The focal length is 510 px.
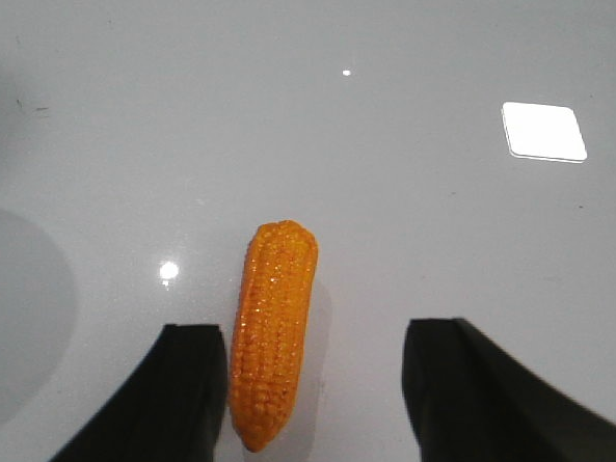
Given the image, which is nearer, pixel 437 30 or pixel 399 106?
pixel 399 106

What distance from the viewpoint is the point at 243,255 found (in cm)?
35.6

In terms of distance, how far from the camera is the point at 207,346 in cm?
10.2

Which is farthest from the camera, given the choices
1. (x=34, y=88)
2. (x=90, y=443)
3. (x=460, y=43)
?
(x=460, y=43)

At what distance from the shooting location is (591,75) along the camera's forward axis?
1.626ft

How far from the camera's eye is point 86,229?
1.179ft

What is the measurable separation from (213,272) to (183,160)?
10.6 cm

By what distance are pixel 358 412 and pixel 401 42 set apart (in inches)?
14.34

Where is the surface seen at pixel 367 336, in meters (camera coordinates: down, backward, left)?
(0.067, -0.328, -0.038)

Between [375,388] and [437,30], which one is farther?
[437,30]

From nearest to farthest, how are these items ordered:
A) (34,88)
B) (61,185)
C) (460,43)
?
(61,185) < (34,88) < (460,43)

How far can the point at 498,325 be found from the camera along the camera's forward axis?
338 mm

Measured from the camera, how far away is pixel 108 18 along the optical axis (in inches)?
19.72

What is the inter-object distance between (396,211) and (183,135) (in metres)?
0.183

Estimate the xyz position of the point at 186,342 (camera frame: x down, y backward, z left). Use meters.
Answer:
(0.022, -0.103, 0.024)

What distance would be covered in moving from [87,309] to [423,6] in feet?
1.470

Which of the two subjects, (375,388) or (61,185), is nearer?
(375,388)

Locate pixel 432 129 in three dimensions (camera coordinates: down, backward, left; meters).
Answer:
(-0.087, -0.439, -0.107)

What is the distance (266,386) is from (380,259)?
0.132 metres

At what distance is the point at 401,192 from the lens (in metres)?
0.397

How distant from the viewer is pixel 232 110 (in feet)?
1.435

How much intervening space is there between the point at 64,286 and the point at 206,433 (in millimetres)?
279

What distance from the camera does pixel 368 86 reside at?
1.529 feet
